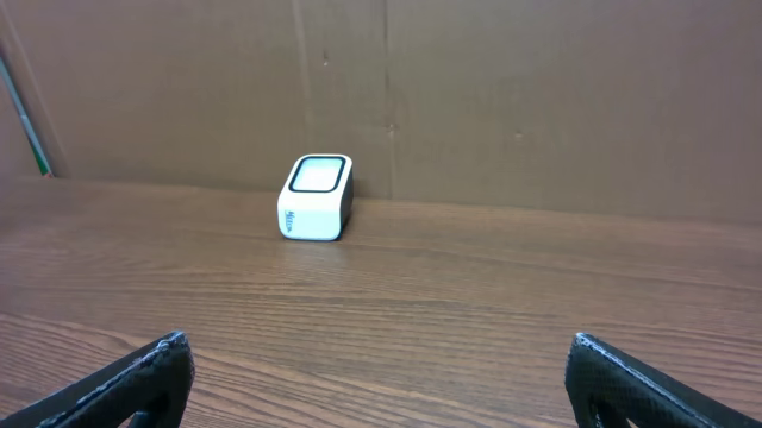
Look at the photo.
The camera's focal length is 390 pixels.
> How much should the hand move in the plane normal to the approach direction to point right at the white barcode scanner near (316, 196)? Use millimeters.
Shift 86 mm to the left and 127 mm down.
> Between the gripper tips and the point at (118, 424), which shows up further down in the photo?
The point at (118, 424) is further down in the photo.
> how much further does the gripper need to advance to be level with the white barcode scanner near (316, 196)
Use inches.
16.2 in along the approach axis.
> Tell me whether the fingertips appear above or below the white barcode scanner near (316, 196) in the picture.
In the picture, the fingertips are below the white barcode scanner near (316, 196).
